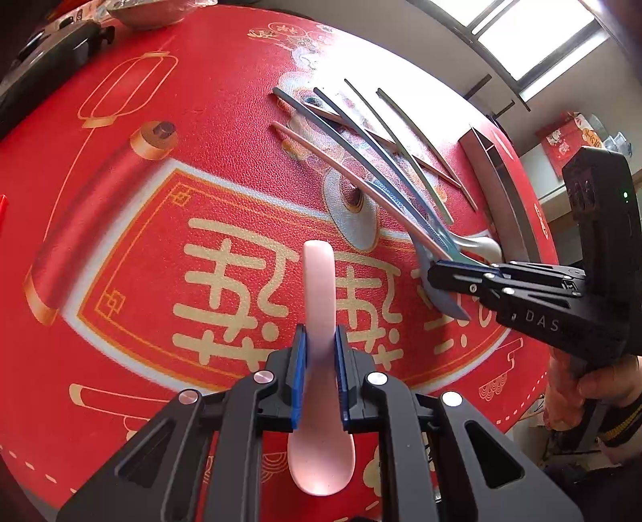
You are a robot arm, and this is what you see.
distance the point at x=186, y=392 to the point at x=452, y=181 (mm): 334
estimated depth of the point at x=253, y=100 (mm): 189
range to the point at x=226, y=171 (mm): 157
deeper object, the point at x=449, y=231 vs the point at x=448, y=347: point at x=449, y=231
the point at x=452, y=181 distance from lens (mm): 271
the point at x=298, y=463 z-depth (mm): 97
